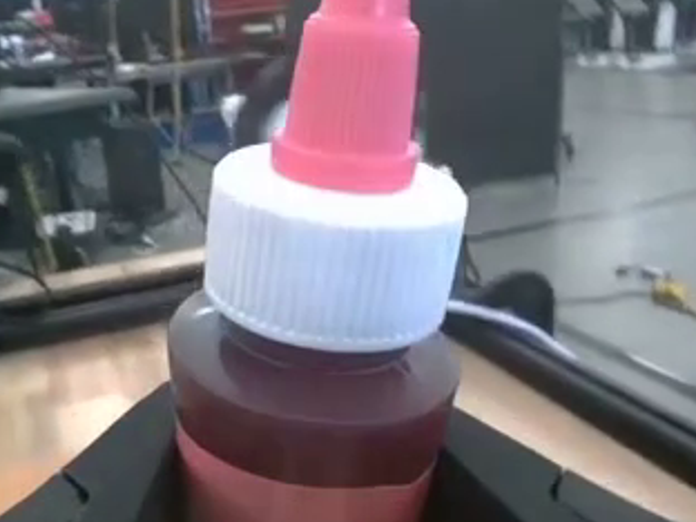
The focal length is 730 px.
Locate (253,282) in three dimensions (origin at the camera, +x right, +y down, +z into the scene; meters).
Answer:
(-0.009, 0.002, 0.071)

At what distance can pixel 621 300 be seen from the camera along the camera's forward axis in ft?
9.13

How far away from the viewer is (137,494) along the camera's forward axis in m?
0.07

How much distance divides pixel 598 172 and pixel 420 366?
13.785 feet

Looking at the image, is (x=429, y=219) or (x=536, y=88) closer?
(x=429, y=219)

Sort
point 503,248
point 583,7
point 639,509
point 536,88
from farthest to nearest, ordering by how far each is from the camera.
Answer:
point 583,7
point 536,88
point 503,248
point 639,509

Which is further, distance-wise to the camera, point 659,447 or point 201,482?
point 659,447

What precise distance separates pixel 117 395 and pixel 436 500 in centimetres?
40.2

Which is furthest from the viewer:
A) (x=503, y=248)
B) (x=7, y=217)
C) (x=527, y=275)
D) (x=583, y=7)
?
(x=583, y=7)

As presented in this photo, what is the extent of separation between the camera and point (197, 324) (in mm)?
80

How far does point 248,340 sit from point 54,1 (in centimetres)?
402.5

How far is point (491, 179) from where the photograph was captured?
151.07 inches

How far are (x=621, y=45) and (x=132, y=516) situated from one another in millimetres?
5260

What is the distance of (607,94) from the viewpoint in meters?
4.99

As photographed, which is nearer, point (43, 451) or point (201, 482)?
point (201, 482)

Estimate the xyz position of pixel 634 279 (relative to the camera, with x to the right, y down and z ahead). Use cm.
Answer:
(103.5, 7.3, 290.3)

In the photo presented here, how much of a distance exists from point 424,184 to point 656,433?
0.34m

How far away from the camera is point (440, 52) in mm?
3537

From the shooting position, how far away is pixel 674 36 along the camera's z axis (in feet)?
15.84

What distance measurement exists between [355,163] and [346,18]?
0.043 feet

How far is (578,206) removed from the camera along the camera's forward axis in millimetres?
3656

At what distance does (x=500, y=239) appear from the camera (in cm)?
337.5

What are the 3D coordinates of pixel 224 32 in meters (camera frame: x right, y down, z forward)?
(-0.677, -1.239, 3.908)
